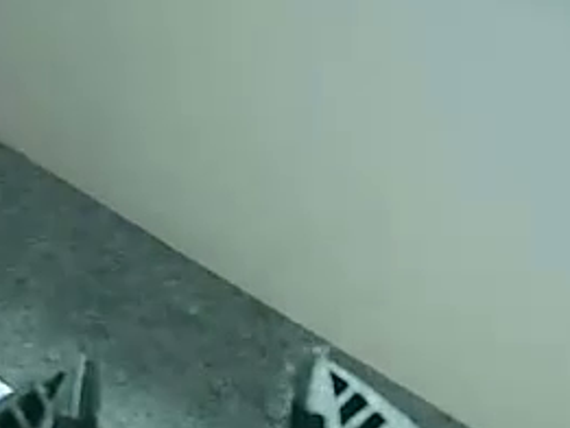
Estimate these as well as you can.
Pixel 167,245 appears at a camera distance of 21.8 in.
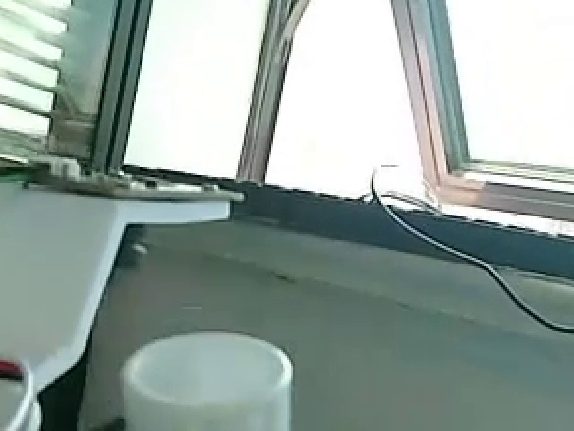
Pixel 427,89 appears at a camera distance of 43.0 in.
